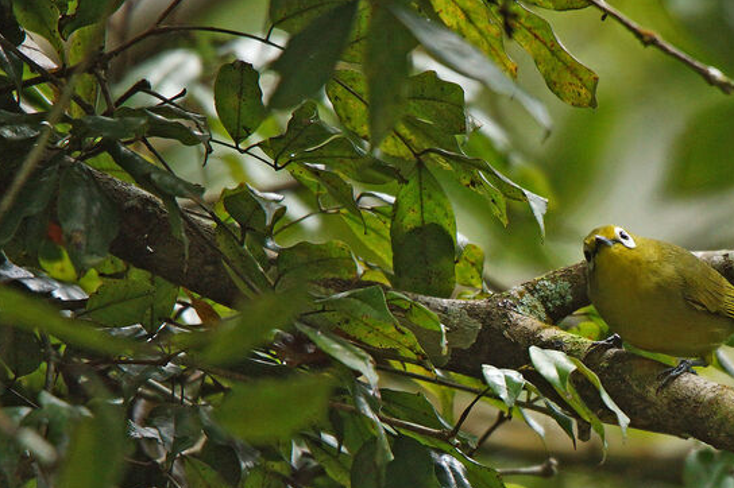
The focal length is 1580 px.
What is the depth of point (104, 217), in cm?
71.4
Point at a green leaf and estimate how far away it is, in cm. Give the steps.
Pixel: (467, 61)
Opposite edges: (391, 6), (551, 123)
Span in the image = sqrt((551 - 391)^2 + (123 - 6)^2) = 198 px
Actual span ≈ 7.7 cm
Depth = focal length * actual span / span in the image = 1580 * 7.7 / 198 = 61.4 cm
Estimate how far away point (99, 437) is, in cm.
54.2
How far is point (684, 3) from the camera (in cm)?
129.3
